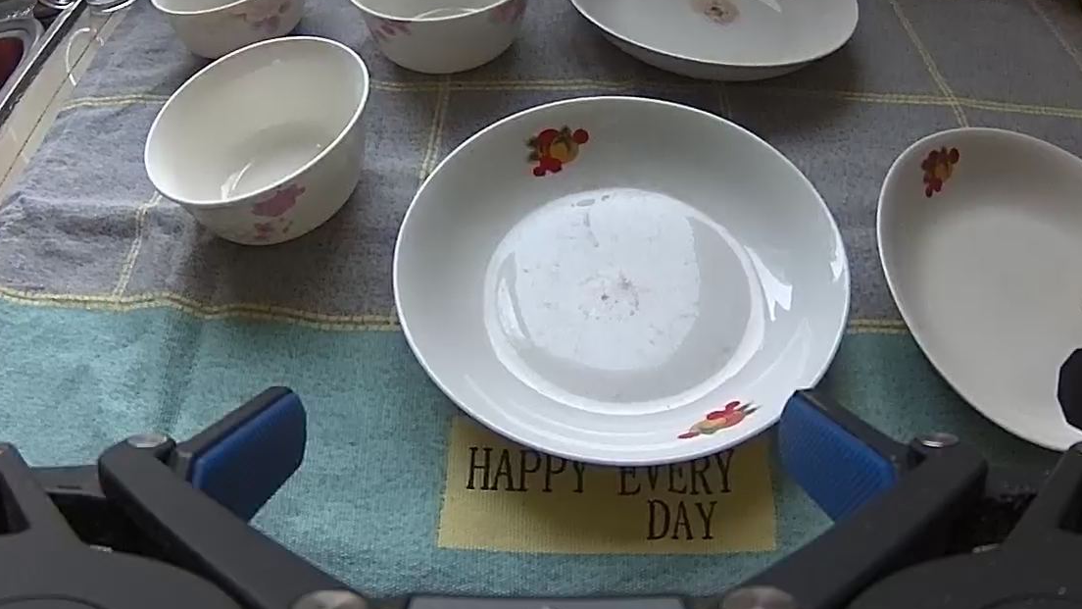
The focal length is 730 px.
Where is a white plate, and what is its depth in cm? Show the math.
Pixel: (620, 281)
Opposite edges: (394, 280), (848, 280)
Apparent size = 848 - 394 = 454 px
True size ≈ 17.5 cm
Depth = focal length · true size / apparent size = 730 · 17.5 / 454 = 28.1 cm
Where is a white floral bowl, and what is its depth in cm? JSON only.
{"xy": [245, 7], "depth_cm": 37.7}
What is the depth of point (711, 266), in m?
0.304
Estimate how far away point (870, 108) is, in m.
0.380
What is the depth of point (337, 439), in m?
0.260
